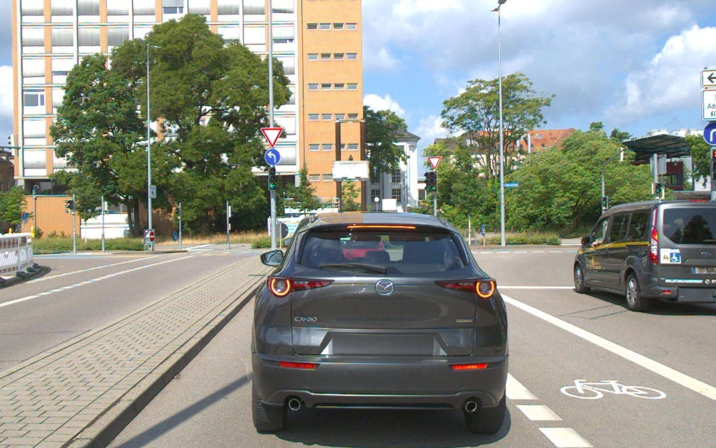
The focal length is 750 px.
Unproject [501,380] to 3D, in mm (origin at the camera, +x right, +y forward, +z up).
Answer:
(907, 4751, -936)

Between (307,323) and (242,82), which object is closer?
(307,323)

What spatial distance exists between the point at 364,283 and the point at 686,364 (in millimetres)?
4843

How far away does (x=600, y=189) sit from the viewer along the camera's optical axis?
183 ft

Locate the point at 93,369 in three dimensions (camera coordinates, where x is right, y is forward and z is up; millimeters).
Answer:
(-2432, 6833, -1276)

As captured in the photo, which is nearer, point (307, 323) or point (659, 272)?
point (307, 323)

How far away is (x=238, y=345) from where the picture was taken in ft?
29.1

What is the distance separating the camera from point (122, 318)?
415 inches

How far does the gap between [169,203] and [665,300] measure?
57146mm

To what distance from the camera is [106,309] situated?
12.6m

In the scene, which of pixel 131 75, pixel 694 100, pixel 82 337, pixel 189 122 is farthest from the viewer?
pixel 131 75

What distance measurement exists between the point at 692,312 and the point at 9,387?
10485 millimetres

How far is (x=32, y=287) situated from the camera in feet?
59.5

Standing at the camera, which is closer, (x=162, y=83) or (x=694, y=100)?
(x=694, y=100)

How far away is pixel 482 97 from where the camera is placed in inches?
3112

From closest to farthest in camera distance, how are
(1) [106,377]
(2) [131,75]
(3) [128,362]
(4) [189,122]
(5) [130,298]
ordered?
(1) [106,377], (3) [128,362], (5) [130,298], (4) [189,122], (2) [131,75]

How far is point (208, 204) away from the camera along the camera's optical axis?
2561 inches

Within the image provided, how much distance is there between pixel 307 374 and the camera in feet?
15.4

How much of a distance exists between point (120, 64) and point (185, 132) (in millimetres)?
9176

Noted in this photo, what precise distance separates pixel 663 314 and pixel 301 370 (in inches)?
364

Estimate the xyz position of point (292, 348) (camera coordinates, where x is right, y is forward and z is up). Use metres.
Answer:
(-0.41, 4.73, -0.75)

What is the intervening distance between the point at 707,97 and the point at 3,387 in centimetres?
1936

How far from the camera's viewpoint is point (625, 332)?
10238 millimetres
